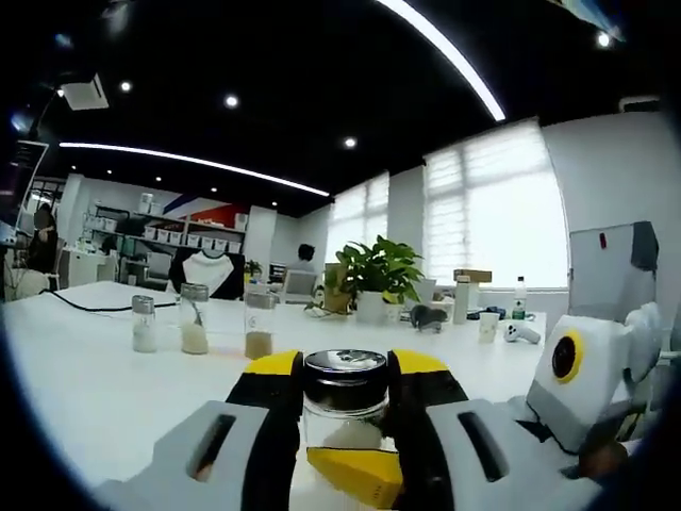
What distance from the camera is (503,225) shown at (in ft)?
5.965

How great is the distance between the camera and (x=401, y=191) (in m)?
3.017

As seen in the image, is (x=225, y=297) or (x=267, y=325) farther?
(x=225, y=297)

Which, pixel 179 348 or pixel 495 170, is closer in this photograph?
pixel 179 348

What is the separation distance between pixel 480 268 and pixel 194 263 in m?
2.412

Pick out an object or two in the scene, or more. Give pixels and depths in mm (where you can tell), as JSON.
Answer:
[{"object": "seasoning bottle", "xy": [344, 410], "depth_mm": 82}, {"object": "white table", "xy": [85, 373]}]

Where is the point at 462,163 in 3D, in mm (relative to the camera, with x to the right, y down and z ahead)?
(1378, -1087, 2283)

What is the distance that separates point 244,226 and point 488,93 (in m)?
5.038

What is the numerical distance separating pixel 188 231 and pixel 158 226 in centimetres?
83.0

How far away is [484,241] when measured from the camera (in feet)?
6.539

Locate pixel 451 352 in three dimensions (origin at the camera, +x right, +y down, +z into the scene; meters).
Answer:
(0.257, 0.245, 0.472)

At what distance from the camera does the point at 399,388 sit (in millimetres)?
76

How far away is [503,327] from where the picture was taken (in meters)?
0.745

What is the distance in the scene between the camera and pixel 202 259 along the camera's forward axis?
1077 mm

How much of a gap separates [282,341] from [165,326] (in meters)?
0.301

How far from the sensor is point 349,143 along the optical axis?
2612 mm

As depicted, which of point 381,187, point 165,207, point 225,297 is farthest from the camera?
point 165,207

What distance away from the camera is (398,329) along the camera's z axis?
0.765 m
